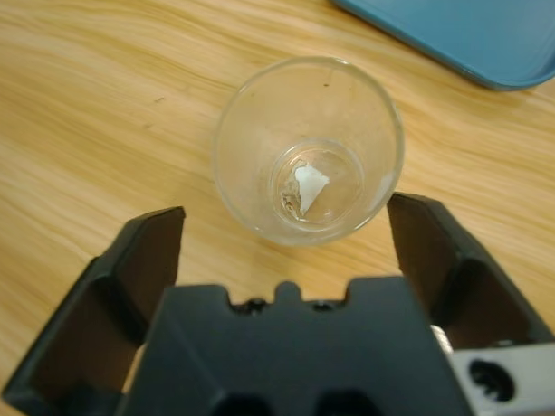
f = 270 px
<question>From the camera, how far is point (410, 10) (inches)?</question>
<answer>7.1 in</answer>
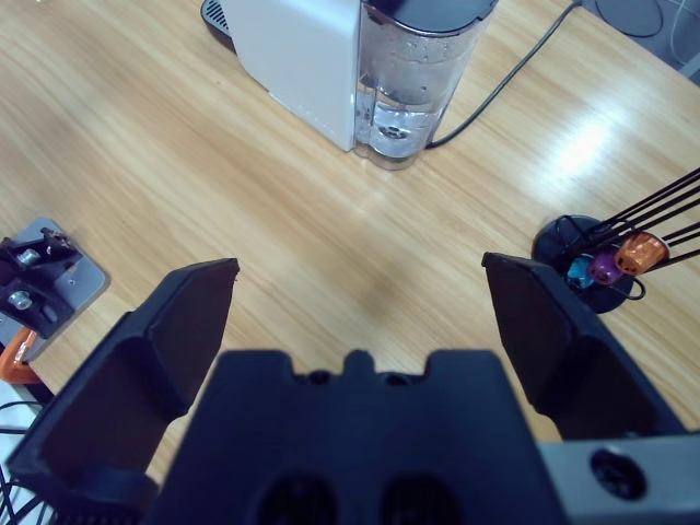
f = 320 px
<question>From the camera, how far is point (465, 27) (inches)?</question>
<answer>8.5 in</answer>
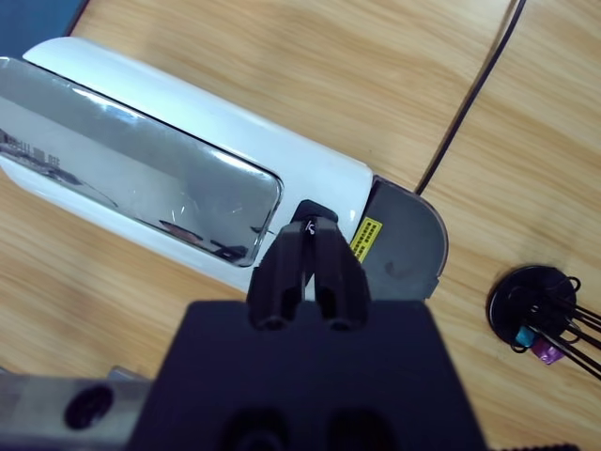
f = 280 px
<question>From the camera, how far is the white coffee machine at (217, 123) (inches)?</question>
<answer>5.4 in</answer>
